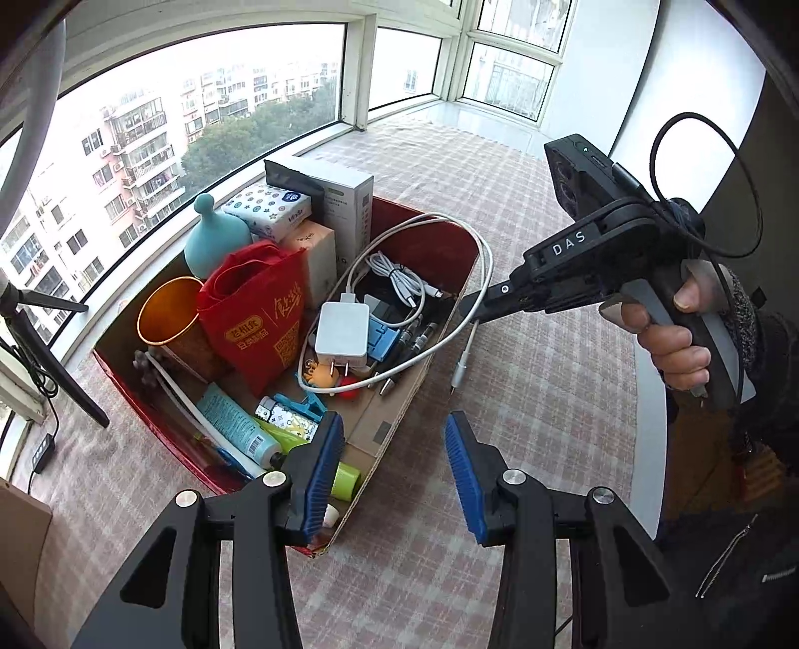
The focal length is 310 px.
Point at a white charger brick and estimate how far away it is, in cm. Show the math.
Position in the image: (341, 330)
Edge pixels: (316, 333), (368, 336)
Size in pixels = sqrt((368 - 316)^2 + (336 - 333)^2) = 52 px
Real size: about 4.4 cm
Distance = focal length * real size / size in pixels = 310 * 4.4 / 52 = 26.2 cm
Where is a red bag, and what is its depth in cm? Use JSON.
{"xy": [260, 310], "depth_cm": 21.9}
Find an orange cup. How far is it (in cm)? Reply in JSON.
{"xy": [168, 315], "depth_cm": 21.7}
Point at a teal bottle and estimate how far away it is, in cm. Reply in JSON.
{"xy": [215, 240], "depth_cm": 20.3}
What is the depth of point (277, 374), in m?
0.25
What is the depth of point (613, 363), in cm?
32.4
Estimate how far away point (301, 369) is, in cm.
26.8
